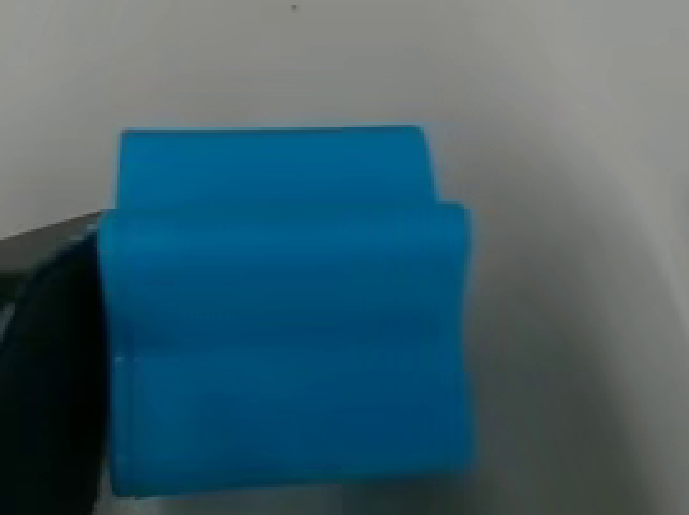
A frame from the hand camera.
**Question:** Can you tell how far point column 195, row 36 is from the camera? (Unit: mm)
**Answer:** 123 mm

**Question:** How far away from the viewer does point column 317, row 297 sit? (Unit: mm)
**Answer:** 81 mm

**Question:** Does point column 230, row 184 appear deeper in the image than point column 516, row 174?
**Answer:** Nope

